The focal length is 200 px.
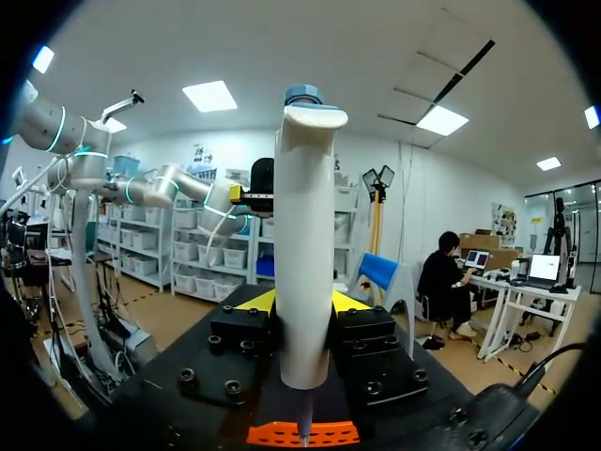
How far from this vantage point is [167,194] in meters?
0.664

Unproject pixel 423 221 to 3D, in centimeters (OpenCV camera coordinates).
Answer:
(187.2, 3.2, 274.0)

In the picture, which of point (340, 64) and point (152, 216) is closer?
point (340, 64)

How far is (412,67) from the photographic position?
1253mm

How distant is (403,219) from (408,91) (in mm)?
1813

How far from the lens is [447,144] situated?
2505mm

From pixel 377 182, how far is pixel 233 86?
2013mm

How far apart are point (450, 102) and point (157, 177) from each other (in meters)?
2.760

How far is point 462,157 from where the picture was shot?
2.754 m

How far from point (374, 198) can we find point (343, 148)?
3.017 ft

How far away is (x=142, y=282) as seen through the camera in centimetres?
222.7

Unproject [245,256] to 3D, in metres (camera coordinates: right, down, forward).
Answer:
(-0.721, 0.460, 2.321)

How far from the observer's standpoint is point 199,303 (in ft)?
6.946

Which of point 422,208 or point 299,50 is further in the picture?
point 422,208

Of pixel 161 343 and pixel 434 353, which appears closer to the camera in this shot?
pixel 161 343

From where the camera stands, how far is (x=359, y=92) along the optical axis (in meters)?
1.859

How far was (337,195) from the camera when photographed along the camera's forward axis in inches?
88.86
